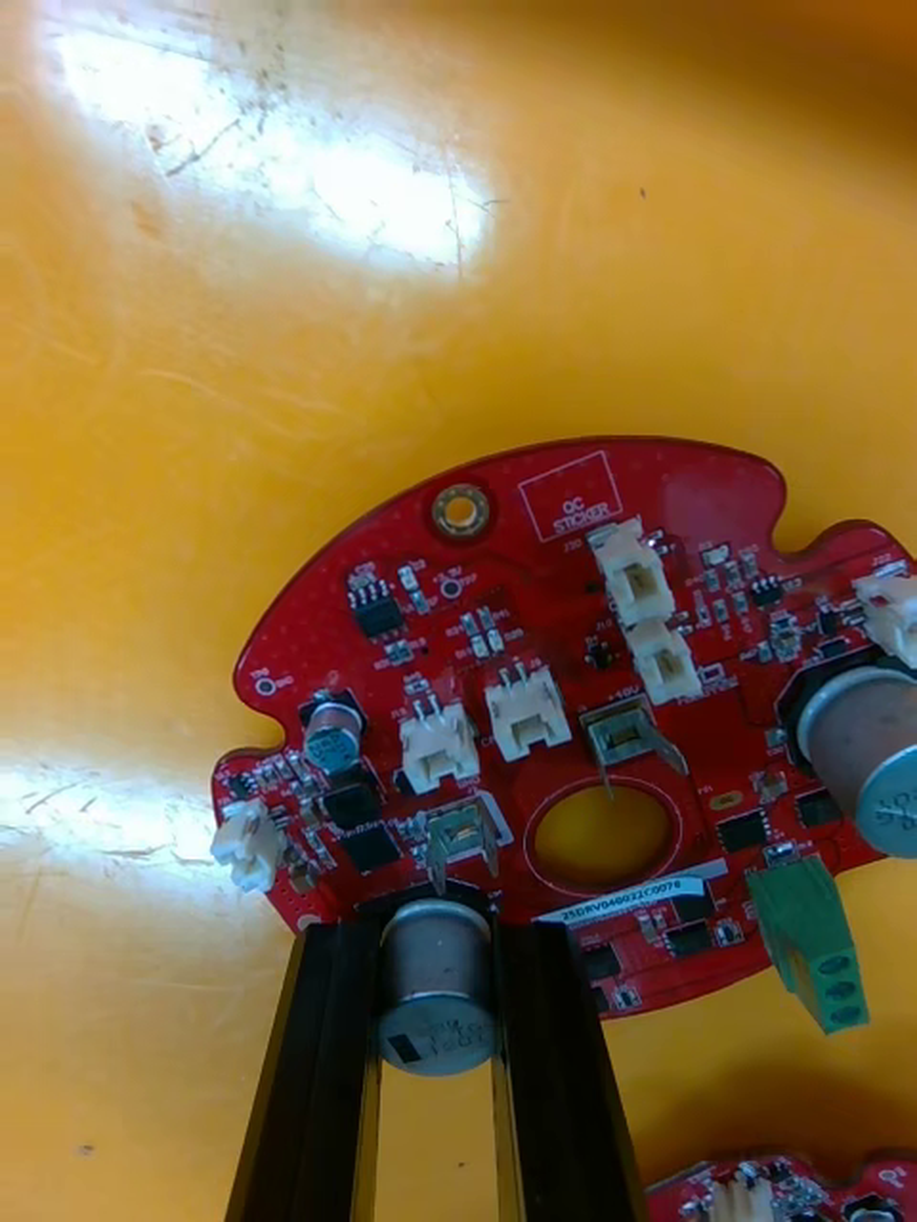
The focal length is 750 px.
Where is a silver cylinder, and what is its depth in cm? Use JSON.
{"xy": [434, 986], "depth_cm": 8.9}
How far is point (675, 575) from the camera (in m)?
0.086
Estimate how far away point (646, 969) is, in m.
0.110
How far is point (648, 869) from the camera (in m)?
0.105
